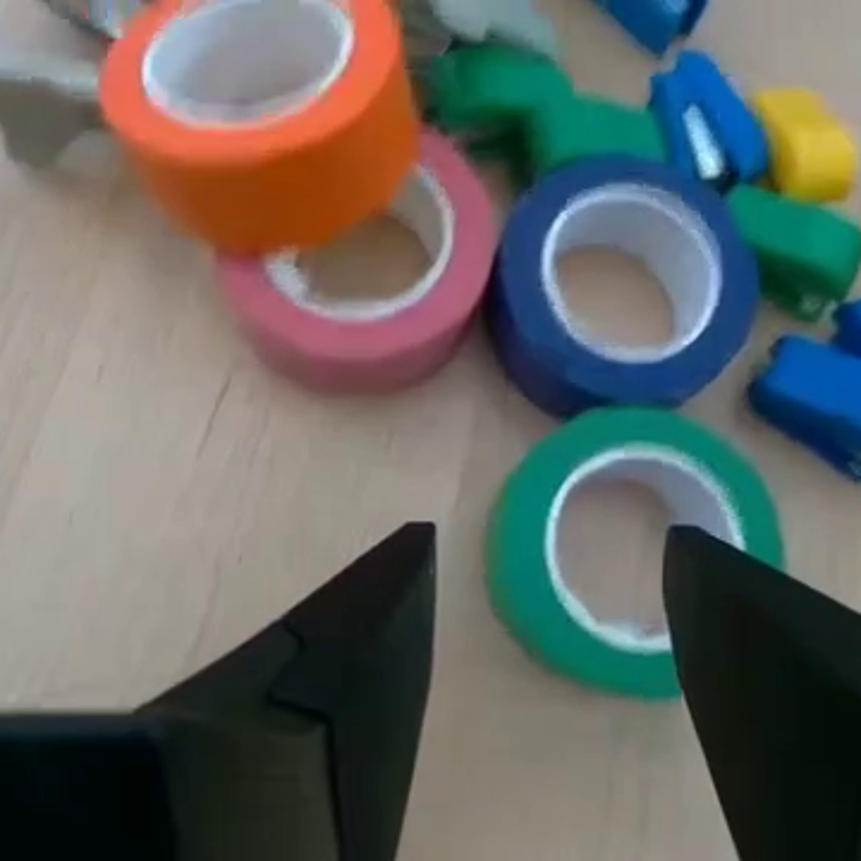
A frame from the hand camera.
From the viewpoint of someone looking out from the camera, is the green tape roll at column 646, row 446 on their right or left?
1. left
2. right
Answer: 2
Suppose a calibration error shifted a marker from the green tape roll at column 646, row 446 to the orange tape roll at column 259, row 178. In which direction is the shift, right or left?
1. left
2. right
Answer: 1
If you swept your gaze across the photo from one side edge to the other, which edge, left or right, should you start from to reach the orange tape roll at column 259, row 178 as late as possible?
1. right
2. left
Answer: 1
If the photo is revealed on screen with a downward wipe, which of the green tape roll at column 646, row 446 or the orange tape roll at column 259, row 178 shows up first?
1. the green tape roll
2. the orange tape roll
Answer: 2
